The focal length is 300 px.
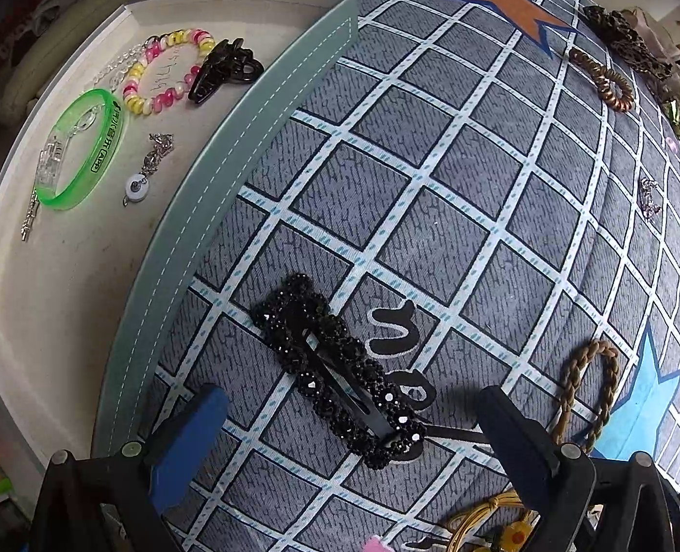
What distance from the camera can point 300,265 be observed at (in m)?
0.12

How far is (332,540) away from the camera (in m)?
0.10

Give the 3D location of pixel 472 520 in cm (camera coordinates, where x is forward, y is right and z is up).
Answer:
(9.1, 5.9, -10.9)

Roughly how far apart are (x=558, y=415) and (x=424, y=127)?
0.15 meters

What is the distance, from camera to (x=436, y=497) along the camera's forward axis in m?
0.10

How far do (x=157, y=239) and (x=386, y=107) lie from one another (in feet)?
0.36

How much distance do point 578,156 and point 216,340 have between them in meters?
0.20

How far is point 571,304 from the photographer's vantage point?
0.11 m

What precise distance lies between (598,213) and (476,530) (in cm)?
17.9

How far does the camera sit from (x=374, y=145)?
119 millimetres

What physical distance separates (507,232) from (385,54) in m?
0.11

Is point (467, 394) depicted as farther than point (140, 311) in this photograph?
Yes

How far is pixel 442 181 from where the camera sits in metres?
0.12

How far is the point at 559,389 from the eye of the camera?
10.4 centimetres

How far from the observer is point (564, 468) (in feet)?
0.16

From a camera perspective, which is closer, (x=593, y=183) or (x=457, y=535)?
(x=457, y=535)

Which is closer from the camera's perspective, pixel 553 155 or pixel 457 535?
pixel 457 535

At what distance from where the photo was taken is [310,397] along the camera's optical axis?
0.334 feet

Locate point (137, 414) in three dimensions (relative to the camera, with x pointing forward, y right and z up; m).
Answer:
(0.103, -0.094, -0.061)

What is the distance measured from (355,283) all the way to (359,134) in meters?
0.07

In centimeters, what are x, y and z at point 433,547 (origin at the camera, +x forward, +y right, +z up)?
(9.6, 4.5, -13.3)
